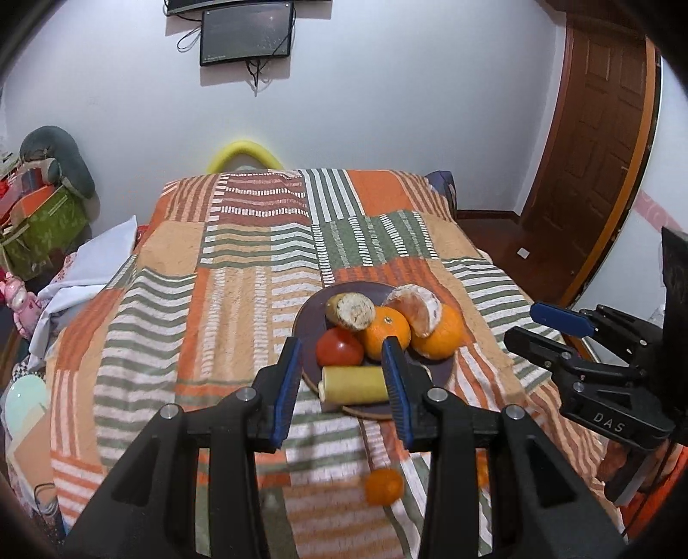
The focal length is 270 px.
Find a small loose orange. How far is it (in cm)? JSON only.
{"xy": [383, 486], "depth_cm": 16.3}
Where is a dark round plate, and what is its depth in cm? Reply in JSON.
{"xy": [310, 318], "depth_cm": 30.8}
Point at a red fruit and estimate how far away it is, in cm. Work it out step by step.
Pixel: (339, 347)
Edges: (315, 347), (362, 345)
Span in pixels = √((362 - 315)² + (347 - 345)²) = 47 px
Physical span ≈ 4.7 cm
Distance = focal length × physical span / span in pixels = 270 × 4.7 / 47 = 27.0 cm
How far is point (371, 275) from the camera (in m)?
0.411
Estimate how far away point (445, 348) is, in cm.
27.0
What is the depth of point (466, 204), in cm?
176.2
